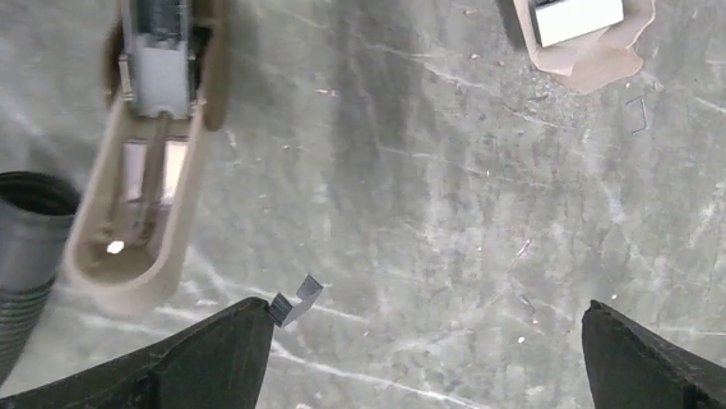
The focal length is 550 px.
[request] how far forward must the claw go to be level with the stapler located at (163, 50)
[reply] 0.052 m.
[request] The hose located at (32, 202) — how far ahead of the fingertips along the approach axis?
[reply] 0.032 m.
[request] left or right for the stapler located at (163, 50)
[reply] Left.
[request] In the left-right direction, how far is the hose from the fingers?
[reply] 0.120 m left.
